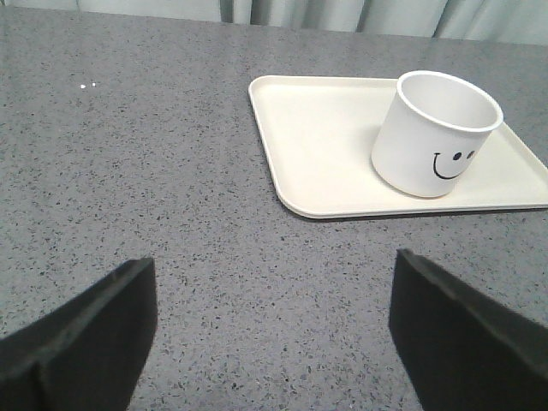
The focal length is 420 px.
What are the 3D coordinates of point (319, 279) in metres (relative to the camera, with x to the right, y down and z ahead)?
(0.034, 0.071, 0.321)

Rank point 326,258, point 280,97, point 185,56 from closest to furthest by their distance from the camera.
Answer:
1. point 326,258
2. point 280,97
3. point 185,56

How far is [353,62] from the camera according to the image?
585mm

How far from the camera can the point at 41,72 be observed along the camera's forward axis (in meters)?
0.45

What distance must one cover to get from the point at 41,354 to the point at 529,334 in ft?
0.26

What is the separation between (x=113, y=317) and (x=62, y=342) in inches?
0.65

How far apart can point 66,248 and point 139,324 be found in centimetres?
23.7

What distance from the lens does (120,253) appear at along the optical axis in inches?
12.15

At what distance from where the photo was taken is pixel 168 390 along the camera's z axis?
249 millimetres

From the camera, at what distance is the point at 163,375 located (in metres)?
0.25

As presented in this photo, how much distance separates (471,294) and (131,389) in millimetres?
76

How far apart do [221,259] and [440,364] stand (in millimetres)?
244

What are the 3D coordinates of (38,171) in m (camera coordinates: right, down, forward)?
(-0.197, -0.012, 0.352)

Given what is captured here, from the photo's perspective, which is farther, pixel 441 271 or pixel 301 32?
pixel 301 32

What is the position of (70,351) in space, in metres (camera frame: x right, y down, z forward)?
(-0.034, 0.028, 0.071)

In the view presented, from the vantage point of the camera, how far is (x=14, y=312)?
0.27 meters

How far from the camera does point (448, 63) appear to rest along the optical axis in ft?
2.06

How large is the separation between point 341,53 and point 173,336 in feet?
1.52

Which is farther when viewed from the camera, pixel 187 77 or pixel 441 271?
pixel 187 77

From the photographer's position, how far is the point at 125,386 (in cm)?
9.2

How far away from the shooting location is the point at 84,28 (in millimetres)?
531

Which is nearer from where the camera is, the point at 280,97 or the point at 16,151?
the point at 16,151

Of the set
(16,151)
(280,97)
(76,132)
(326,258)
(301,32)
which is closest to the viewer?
(326,258)
